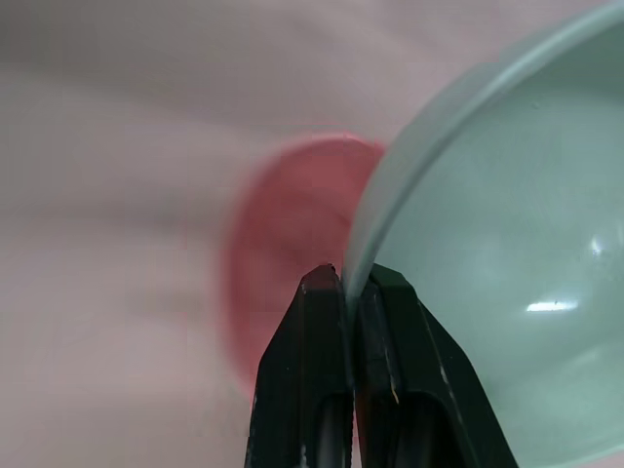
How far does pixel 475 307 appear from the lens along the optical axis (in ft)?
0.406

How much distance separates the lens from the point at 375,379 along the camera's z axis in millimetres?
61

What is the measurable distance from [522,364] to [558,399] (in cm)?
1.9

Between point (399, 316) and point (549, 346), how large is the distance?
0.317 ft

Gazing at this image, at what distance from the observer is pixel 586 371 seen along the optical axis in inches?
5.23

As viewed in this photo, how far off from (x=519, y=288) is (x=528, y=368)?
31mm

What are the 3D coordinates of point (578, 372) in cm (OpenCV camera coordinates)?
(9.5, 4.9, 13.3)

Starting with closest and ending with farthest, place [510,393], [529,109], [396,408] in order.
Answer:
[396,408] → [529,109] → [510,393]

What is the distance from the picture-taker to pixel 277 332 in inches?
2.71

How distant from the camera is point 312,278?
0.078 m

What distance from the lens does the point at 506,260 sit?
12.0 centimetres

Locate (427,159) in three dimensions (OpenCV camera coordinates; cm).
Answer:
(2.2, -1.3, 7.0)

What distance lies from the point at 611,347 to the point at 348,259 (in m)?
0.114

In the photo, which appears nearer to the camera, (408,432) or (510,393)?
(408,432)

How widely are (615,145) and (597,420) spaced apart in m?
0.093

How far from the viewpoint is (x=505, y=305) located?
0.126 m

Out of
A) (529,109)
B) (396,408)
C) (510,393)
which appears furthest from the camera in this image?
(510,393)

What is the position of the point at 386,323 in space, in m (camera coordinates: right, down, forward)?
(0.014, 0.016, 0.068)

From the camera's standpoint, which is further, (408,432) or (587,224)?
(587,224)

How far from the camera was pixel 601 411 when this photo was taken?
13.1cm

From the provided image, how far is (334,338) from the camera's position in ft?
0.212

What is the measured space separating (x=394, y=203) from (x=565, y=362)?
0.107 metres

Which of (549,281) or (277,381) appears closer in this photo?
(277,381)
